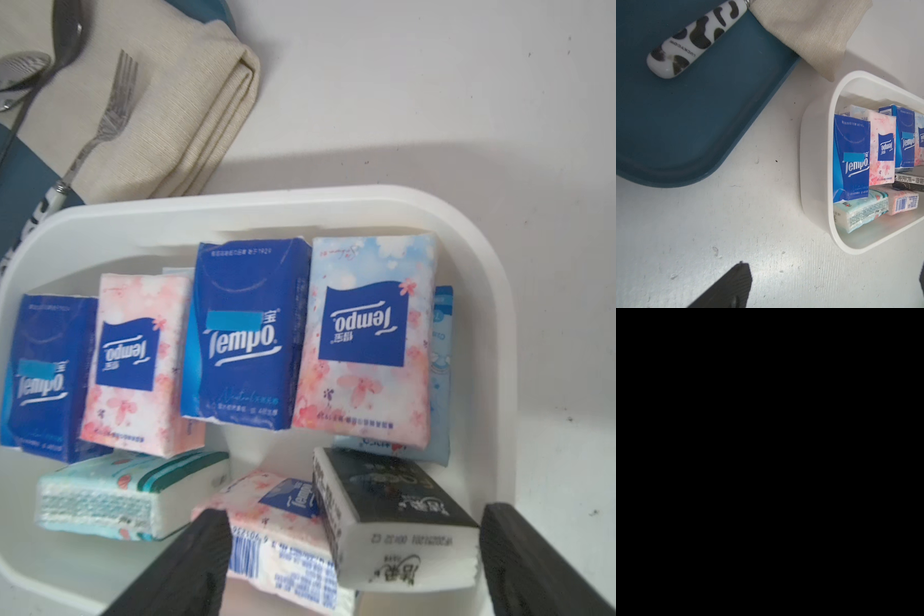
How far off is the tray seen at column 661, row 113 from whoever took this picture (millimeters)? 155
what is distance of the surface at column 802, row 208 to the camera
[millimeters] 213
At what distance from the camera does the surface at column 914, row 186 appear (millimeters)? 230
